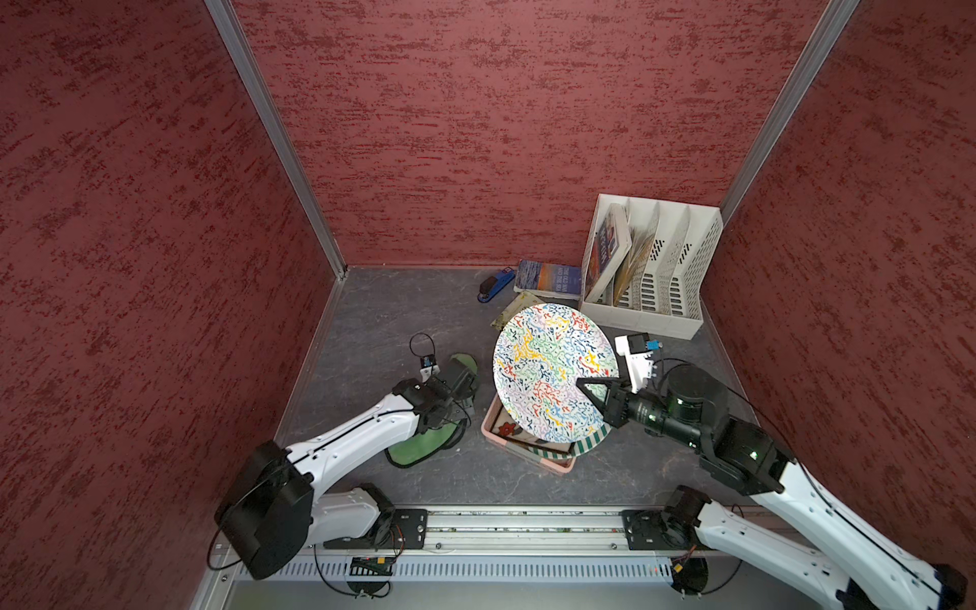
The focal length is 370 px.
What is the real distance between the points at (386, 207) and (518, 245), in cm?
42.2
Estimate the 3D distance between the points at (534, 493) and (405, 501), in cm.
27.8
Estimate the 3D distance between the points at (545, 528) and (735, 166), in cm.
101.6
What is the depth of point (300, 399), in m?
0.97
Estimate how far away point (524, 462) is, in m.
0.84
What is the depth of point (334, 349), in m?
1.04
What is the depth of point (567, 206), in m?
1.08
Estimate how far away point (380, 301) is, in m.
1.15
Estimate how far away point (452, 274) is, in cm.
121.6
